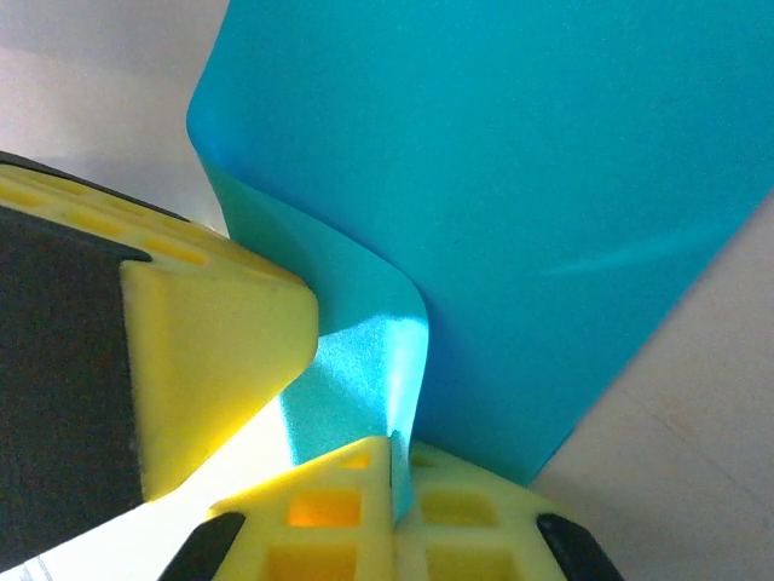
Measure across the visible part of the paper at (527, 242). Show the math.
Physical size ≈ 8.5 cm
Edge pixels: (241, 242), (726, 242)
Size in pixels = 726 - 241 = 485 px
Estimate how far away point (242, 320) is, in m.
0.074
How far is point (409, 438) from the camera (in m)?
0.086
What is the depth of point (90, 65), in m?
0.132
